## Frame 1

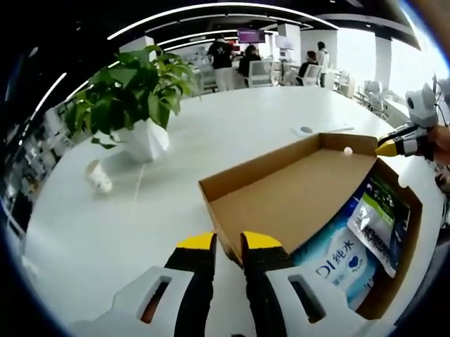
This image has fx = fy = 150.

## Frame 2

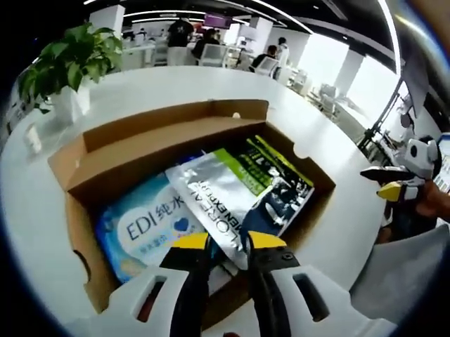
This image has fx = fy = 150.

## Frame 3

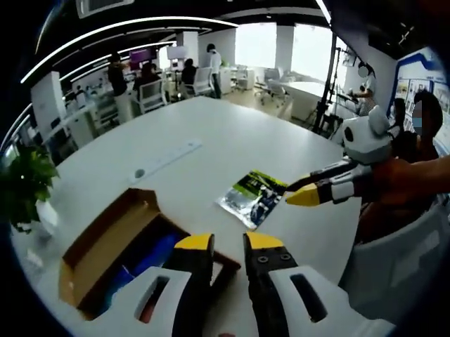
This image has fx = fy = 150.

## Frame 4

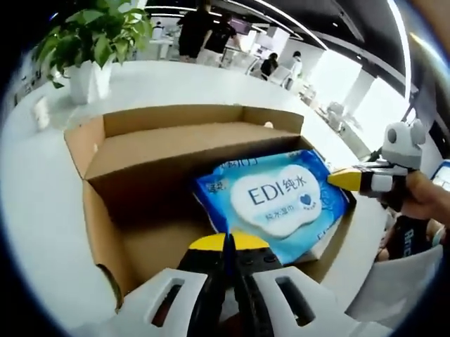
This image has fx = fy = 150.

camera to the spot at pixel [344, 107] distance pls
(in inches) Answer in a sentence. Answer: In this image, the depth of the spot at pixel [344, 107] is roughly 116.3 inches.
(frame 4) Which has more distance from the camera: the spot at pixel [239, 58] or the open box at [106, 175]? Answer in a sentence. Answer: Of the open box at [106, 175] and the spot at pixel [239, 58], the camera is farther from the spot at pixel [239, 58].
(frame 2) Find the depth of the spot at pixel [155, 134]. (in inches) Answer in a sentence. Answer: The depth of the spot at pixel [155, 134] is 8.8 inches.
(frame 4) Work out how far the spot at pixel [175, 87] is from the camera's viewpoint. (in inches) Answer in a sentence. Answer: From where the picture was taken, the spot at pixel [175, 87] is about 16.2 inches away.
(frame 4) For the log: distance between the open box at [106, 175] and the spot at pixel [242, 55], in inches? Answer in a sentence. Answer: The vector from the open box at [106, 175] to the spot at pixel [242, 55] has a length of 108.1 inches.
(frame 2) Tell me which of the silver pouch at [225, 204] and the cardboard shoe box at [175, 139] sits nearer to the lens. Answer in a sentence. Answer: Between the silver pouch at [225, 204] and the cardboard shoe box at [175, 139], the one closer to the camera is the silver pouch.
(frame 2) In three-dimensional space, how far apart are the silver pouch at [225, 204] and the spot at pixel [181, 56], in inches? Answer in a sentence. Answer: Going straight from the silver pouch at [225, 204] to the spot at pixel [181, 56] covers 112.9 inches.
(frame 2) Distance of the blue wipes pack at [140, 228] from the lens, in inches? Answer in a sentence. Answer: The range from the camera to the blue wipes pack at [140, 228] is 4.8 inches.
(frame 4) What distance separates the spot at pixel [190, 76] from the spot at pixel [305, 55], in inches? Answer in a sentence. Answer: In the real scene, the spot at pixel [190, 76] and the spot at pixel [305, 55] are separated by 243.7 inches, point to point.
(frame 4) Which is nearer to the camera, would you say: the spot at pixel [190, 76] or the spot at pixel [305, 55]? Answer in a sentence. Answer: Out of the spot at pixel [190, 76] and the spot at pixel [305, 55], closest to the camera is the spot at pixel [190, 76].
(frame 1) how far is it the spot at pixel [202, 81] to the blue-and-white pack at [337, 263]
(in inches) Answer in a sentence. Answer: As the crow flies, the spot at pixel [202, 81] to the blue-and-white pack at [337, 263] is 123.5 inches.
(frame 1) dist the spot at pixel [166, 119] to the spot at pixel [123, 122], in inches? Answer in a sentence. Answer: The actual distance between the spot at pixel [166, 119] and the spot at pixel [123, 122] is close to 4.6 inches.
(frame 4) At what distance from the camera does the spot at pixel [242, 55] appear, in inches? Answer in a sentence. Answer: The estimated depth of the spot at pixel [242, 55] from the camera is 78.9 inches.
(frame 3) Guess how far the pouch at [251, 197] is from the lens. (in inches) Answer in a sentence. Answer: The estimated depth of the pouch at [251, 197] from the camera is 14.1 inches.
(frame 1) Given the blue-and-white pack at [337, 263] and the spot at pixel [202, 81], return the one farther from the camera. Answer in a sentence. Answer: Of the blue-and-white pack at [337, 263] and the spot at pixel [202, 81], the one farther from the camera is the spot at pixel [202, 81].
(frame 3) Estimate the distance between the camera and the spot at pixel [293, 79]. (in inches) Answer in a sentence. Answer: The camera is separated from the spot at pixel [293, 79] by 126.6 inches.
